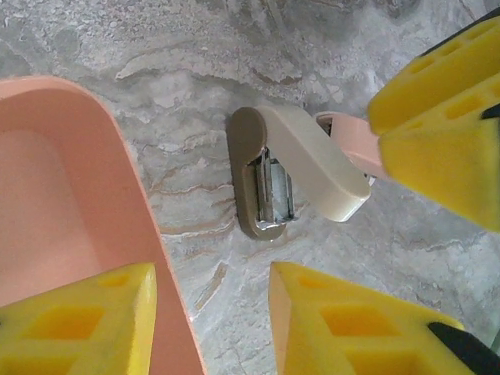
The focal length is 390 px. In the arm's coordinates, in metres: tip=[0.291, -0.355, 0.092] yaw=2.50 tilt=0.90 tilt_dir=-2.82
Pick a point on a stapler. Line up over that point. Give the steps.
Stapler: at (280, 150)
Going straight down, the gripper lands at: (108, 267)
Offset right in the image ≈ 0.066 m
Offset up in the image ≈ 0.048 m
Image right, in the arm's axes = (cos(yaw), sin(yaw)) = (cos(2.50), sin(2.50)) = (-0.801, 0.598)
Image up, in the arm's axes = (-sin(yaw), cos(yaw)) = (-0.598, -0.801)
Move = offset right × image right + offset up × image up = 0.066 × (-0.801, 0.598) + 0.048 × (-0.598, -0.801) = (-0.082, 0.001) m
New position = tip + move = (0.291, -0.355) + (-0.082, 0.001) = (0.209, -0.354) m
Length of the move = √((-0.082)² + 0.001²) = 0.082 m
Lined up already (within 0.02 m)? 0.082 ≥ 0.02, so no
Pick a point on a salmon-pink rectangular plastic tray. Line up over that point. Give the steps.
Salmon-pink rectangular plastic tray: at (14, 198)
Going straight down, the gripper lands at: (108, 267)
Offset right in the image ≈ -0.034 m
Offset up in the image ≈ 0.024 m
Image right, in the arm's axes = (cos(yaw), sin(yaw)) = (cos(2.50), sin(2.50)) = (-0.801, 0.598)
Image up, in the arm's axes = (-sin(yaw), cos(yaw)) = (-0.598, -0.801)
Move = offset right × image right + offset up × image up = -0.034 × (-0.801, 0.598) + 0.024 × (-0.598, -0.801) = (0.013, -0.040) m
New position = tip + move = (0.291, -0.355) + (0.013, -0.040) = (0.304, -0.395) m
Length of the move = √(0.013² + (-0.040)²) = 0.042 m
Lined up already (within 0.02 m)? 0.042 ≥ 0.02, so no
